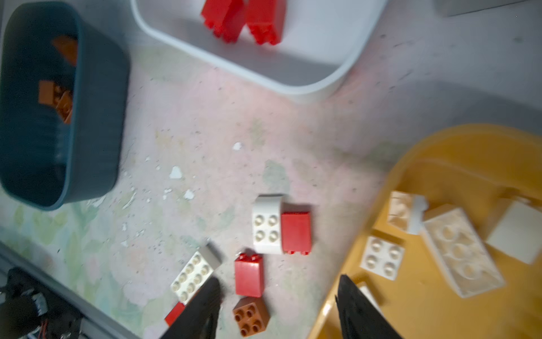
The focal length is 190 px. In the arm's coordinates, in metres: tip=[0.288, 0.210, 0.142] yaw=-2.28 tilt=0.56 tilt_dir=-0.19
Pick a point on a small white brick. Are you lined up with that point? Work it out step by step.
Small white brick: at (266, 207)
Where the gripper would land: (305, 228)
Gap right in the image ≈ -0.042 m
Gap up in the image ≈ 0.020 m
Image right, in the arm's axes = (cos(yaw), sin(yaw)) = (cos(-2.28), sin(-2.28)) = (-0.651, -0.759)
Image up, in the arm's axes = (-sin(yaw), cos(yaw)) = (0.759, -0.651)
Move = gap right × image right + gap up × image up = -0.042 × (-0.651, -0.759) + 0.020 × (0.759, -0.651) = (0.043, 0.019) m
Target = tip + move = (0.288, 0.210) + (0.043, 0.019) = (0.331, 0.229) m
Distance to move = √(0.043² + 0.019²) = 0.047 m
Lined up (within 0.02 m)? 0.047 ≥ 0.02, so no
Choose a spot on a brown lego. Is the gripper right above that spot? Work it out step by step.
Brown lego: at (251, 314)
Where the gripper would land: (305, 228)
Gap right in the image ≈ -0.062 m
Gap up in the image ≈ -0.095 m
Image right, in the arm's axes = (cos(yaw), sin(yaw)) = (cos(-2.28), sin(-2.28)) = (-0.651, -0.759)
Image up, in the arm's axes = (-sin(yaw), cos(yaw)) = (0.759, -0.651)
Move = gap right × image right + gap up × image up = -0.062 × (-0.651, -0.759) + (-0.095) × (0.759, -0.651) = (-0.032, 0.109) m
Target = tip + move = (0.288, 0.210) + (-0.032, 0.109) = (0.256, 0.319) m
Distance to move = √((-0.032)² + 0.109²) = 0.114 m
Lined up (within 0.02 m)? 0.114 ≥ 0.02, so no
